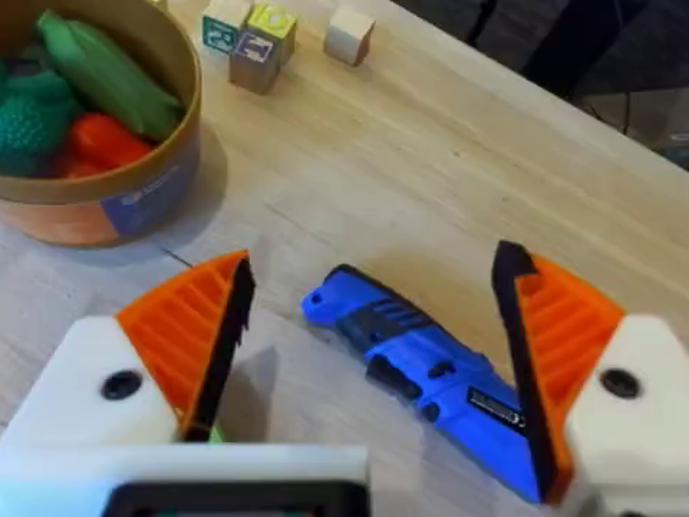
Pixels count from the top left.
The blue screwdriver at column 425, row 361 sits 31.1 cm from the camera.
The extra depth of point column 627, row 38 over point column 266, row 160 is 149.2 cm.
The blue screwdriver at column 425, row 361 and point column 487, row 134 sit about 24.7 cm from each other.
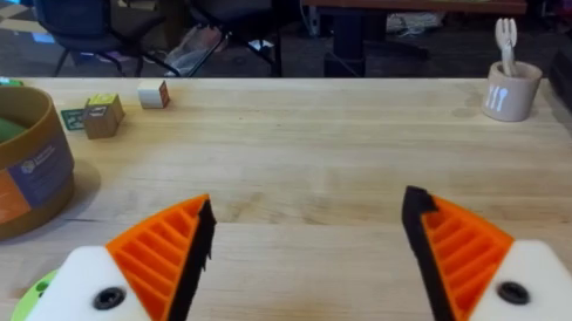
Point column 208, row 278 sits 36.4 cm from the camera.
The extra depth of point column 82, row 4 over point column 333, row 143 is 148.9 cm.
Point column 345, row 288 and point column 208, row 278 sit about 11.6 cm from each other.
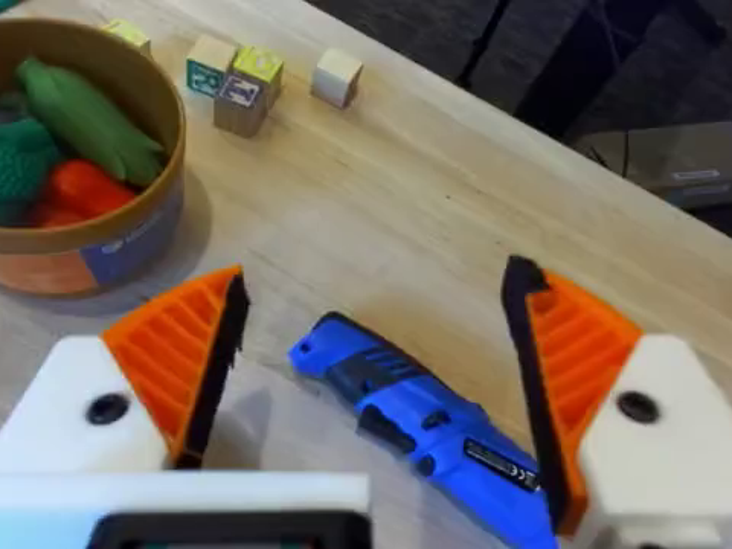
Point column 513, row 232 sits 46.5 cm from the camera.
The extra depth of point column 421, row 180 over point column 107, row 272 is 15.4 cm.
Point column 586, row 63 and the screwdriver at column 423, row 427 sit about 128.9 cm from each other.
